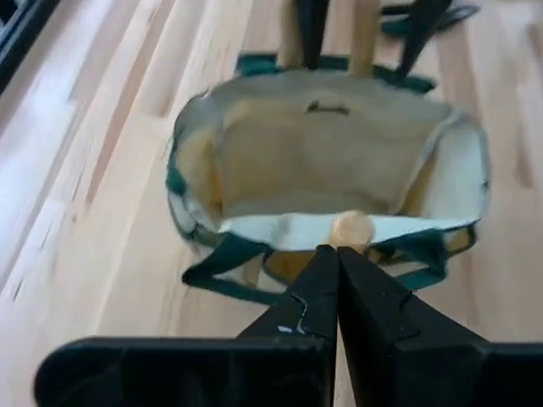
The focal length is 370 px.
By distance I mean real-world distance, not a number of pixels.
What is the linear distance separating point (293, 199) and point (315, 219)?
0.456 ft

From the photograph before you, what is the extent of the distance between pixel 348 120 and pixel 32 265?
0.298 metres

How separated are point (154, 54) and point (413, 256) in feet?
1.303

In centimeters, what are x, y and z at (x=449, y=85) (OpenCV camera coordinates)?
(22.1, -14.7, 43.7)

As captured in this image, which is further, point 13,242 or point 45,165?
point 45,165

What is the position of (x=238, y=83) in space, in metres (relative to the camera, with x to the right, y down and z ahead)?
(-0.021, -0.077, 0.236)

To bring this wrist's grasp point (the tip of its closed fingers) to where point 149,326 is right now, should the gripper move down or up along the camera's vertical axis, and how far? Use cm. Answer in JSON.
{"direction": "down", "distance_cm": 8.2}

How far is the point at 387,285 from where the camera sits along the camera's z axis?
7.6 centimetres

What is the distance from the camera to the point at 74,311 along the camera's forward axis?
31.7cm

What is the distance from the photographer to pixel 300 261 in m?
0.208

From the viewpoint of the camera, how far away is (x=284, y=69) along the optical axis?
24.4 centimetres

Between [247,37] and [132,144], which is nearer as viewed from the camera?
[132,144]

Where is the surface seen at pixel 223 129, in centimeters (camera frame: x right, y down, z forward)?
(-3.2, -5.1, 25.4)

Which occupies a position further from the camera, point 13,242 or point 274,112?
point 13,242

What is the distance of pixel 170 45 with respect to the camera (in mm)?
463

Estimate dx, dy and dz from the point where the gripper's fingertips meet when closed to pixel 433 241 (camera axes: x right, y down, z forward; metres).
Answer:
(0.071, 0.001, 0.089)

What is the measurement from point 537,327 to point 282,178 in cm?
26.7

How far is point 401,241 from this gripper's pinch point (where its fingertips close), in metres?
0.105

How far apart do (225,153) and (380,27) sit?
33.3 centimetres

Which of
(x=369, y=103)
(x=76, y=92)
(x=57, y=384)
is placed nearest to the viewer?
(x=57, y=384)

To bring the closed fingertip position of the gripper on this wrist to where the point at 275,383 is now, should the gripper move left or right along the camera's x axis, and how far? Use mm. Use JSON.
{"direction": "left", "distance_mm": 19}

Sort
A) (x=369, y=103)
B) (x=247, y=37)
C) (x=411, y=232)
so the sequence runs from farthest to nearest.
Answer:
(x=247, y=37) → (x=369, y=103) → (x=411, y=232)

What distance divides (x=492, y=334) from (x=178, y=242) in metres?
0.293

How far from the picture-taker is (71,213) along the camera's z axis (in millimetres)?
359

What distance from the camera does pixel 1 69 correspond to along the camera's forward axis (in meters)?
0.425

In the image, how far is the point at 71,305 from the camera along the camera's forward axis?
31.9 cm

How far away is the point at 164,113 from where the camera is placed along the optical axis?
414 millimetres
